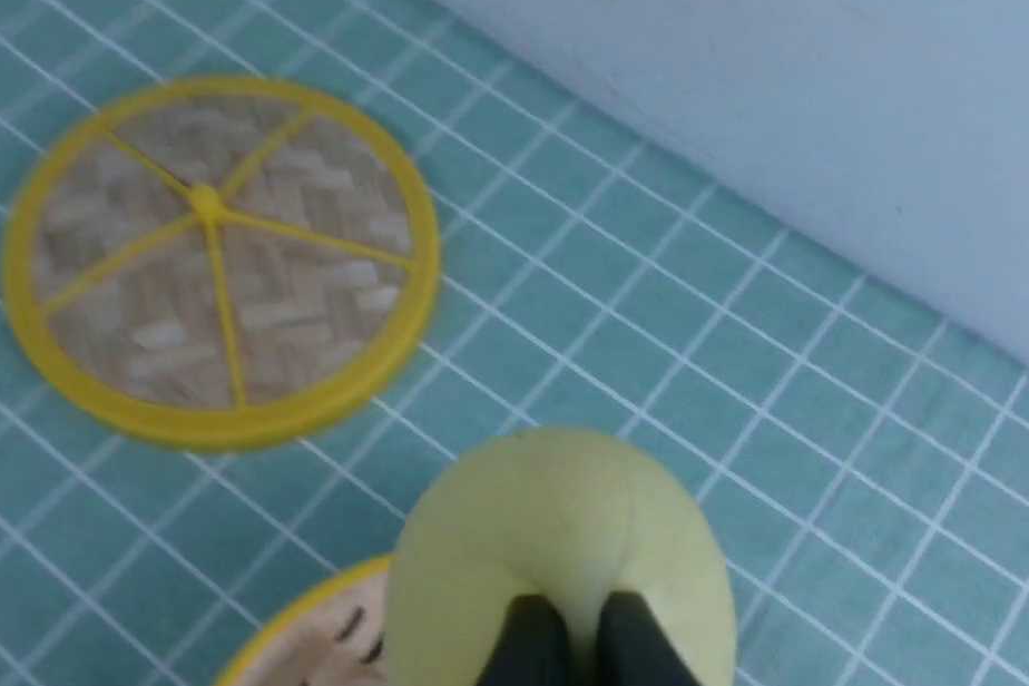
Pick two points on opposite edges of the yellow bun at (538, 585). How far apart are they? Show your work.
True size ≈ 4.4 cm
Edges: (386, 614), (720, 551)
Size in the image = √((720 − 386)² + (614 − 551)²) = 340 px
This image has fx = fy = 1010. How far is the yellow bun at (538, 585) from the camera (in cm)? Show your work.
Depth = focal length × true size ÷ size in the image = 1010 × 4.4 ÷ 340 = 13.1 cm
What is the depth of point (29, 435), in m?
0.510
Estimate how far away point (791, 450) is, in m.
0.508
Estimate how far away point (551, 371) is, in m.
0.527
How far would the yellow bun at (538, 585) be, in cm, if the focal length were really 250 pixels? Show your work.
Depth = focal length × true size ÷ size in the image = 250 × 4.4 ÷ 340 = 3.2 cm
